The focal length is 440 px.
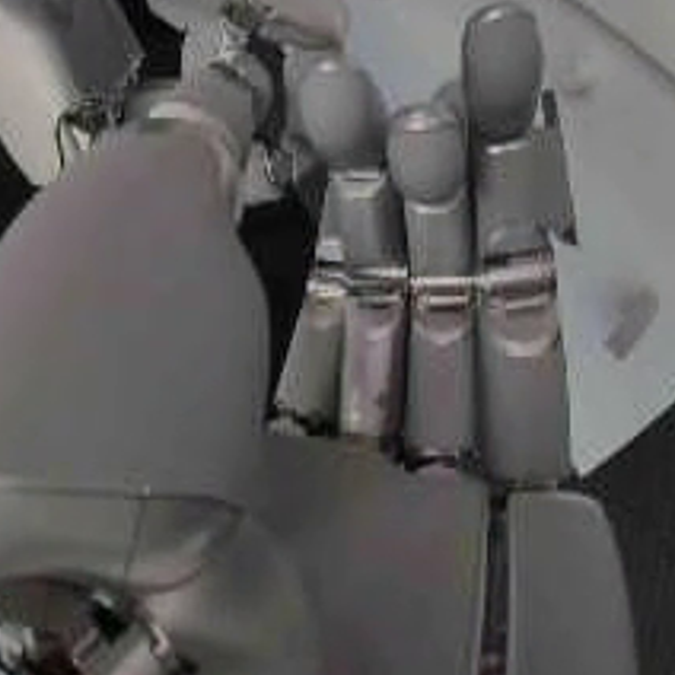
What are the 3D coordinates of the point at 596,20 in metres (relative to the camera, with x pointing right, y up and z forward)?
(0.109, 0.091, 0.138)

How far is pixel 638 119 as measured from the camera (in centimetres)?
14.4

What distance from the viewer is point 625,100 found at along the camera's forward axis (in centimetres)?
14.5

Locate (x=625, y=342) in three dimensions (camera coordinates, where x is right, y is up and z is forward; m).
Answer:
(0.126, -0.009, 0.173)

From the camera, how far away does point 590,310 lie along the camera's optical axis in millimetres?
201

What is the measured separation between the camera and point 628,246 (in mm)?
170

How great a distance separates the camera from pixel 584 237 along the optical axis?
19.2 centimetres

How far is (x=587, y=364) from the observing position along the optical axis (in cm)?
21.3

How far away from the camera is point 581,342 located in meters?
0.212

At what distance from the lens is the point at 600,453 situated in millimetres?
221

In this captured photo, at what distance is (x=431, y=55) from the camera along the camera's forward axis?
0.225 meters
